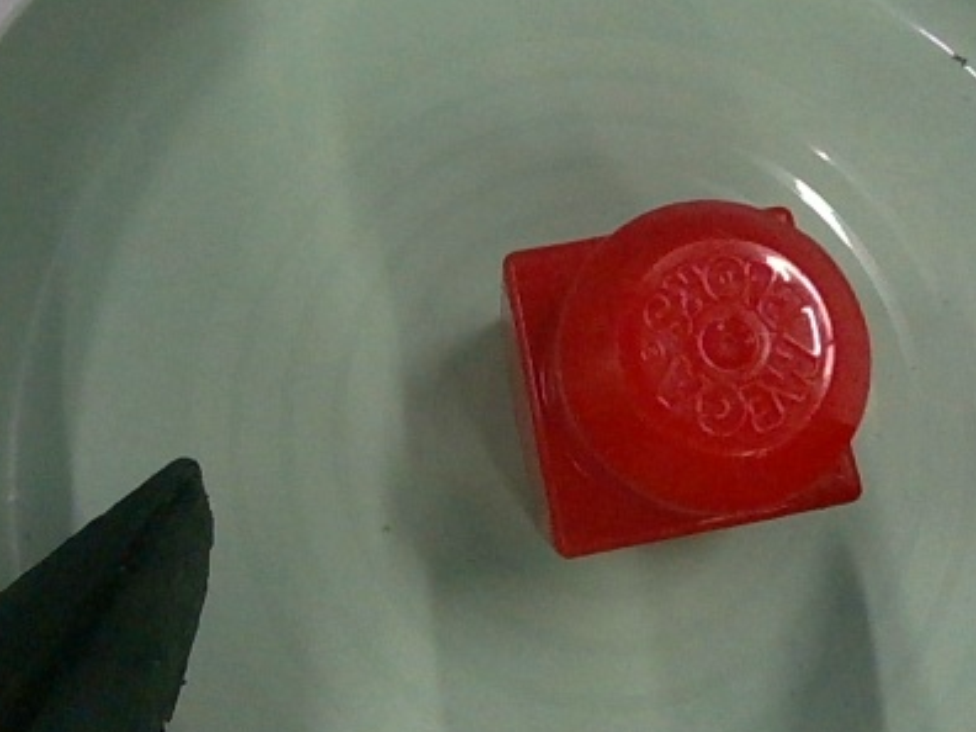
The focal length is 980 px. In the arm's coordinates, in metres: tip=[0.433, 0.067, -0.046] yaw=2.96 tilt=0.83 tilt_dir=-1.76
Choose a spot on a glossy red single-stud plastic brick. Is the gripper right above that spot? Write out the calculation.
Glossy red single-stud plastic brick: pixel (693, 346)
Spot straight below the gripper: (620, 493)
Gap right in the picture ≈ 0.005 m
Gap up in the picture ≈ 0.010 m
Picture right, in the arm's axes = (cos(yaw), sin(yaw)) = (cos(2.96), sin(2.96)) = (-0.984, 0.181)
Picture up, in the arm's axes = (-sin(yaw), cos(yaw)) = (-0.181, -0.984)
Move = gap right × picture right + gap up × picture up = 0.005 × (-0.984, 0.181) + 0.010 × (-0.181, -0.984) = (-0.007, -0.009) m
Goal = tip + move = (0.433, 0.067) + (-0.007, -0.009) = (0.426, 0.058) m
Length of the move = √((-0.007)² + (-0.009)²) = 0.011 m
Lined up (within 0.02 m)? 0.011 < 0.02, so yes
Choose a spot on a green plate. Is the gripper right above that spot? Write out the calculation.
Green plate: pixel (474, 8)
Spot straight below the gripper: (620, 493)
Gap right in the picture ≈ -0.018 m
Gap up in the picture ≈ 0.073 m
Picture right, in the arm's axes = (cos(yaw), sin(yaw)) = (cos(2.96), sin(2.96)) = (-0.984, 0.181)
Picture up, in the arm's axes = (-sin(yaw), cos(yaw)) = (-0.181, -0.984)
Move = gap right × picture right + gap up × picture up = -0.018 × (-0.984, 0.181) + 0.073 × (-0.181, -0.984) = (0.004, -0.075) m
Goal = tip + move = (0.433, 0.067) + (0.004, -0.075) = (0.437, -0.008) m
Length of the move = √(0.004² + (-0.075)²) = 0.075 m
Lined up (within 0.02 m)? 0.075 ≥ 0.02, so no
